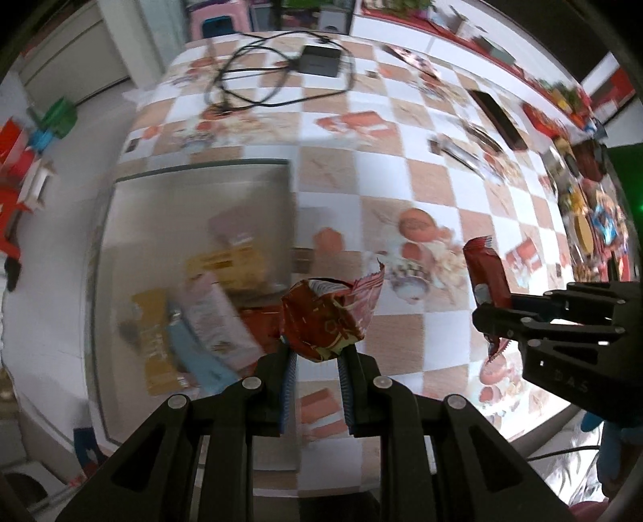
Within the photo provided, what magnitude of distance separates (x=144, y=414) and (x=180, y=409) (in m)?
0.218

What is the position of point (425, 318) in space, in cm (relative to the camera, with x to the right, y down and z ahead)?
(11.5, 4.8, 24.1)

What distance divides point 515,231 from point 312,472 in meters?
0.413

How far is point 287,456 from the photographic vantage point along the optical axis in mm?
192

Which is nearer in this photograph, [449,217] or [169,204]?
[169,204]

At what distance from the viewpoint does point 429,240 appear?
0.259 m

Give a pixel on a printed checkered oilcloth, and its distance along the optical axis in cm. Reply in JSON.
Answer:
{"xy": [402, 188], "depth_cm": 26.9}

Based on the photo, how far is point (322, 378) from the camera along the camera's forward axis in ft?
0.723

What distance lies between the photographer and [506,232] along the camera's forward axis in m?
0.277

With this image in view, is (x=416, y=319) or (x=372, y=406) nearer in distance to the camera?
(x=372, y=406)

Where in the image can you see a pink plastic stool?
(219,17)

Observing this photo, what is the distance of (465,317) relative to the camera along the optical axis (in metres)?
0.246

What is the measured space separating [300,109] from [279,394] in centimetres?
33.2

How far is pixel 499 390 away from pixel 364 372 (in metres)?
0.287

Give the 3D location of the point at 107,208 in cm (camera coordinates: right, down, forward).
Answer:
(-23.3, -7.2, 19.6)

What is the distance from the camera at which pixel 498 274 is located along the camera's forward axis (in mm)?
142

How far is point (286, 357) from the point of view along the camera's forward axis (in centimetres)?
9.6

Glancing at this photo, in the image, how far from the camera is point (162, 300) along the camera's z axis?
0.641 feet

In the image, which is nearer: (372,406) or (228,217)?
(372,406)
